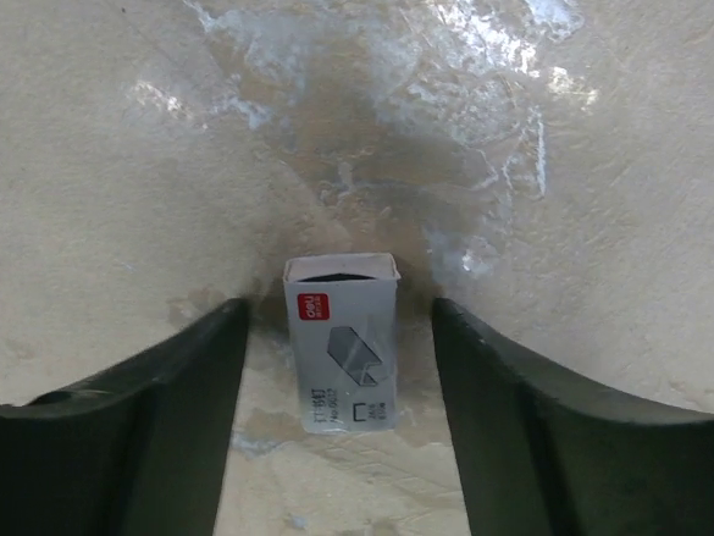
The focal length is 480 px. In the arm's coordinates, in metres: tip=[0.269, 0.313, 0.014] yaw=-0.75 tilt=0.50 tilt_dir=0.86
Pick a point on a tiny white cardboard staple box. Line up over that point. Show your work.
Tiny white cardboard staple box: at (341, 342)
Spot straight below the gripper: (339, 309)
Error right in the image ≈ 0.001 m
Error up in the image ≈ -0.003 m
Image right, in the arm's axes = (cos(yaw), sin(yaw)) = (cos(-0.75), sin(-0.75)) = (0.732, -0.682)
Image up, in the arm's axes = (-sin(yaw), cos(yaw)) = (0.682, 0.732)
Move = error right × image right + error up × image up = 0.001 × (0.732, -0.682) + (-0.003) × (0.682, 0.732) = (-0.001, -0.003) m
New position = tip + move = (0.269, 0.313) + (-0.001, -0.003) = (0.268, 0.310) m
Distance to move = √((-0.001)² + (-0.003)²) = 0.003 m
Already lined up (within 0.02 m)? 0.003 < 0.02, so yes
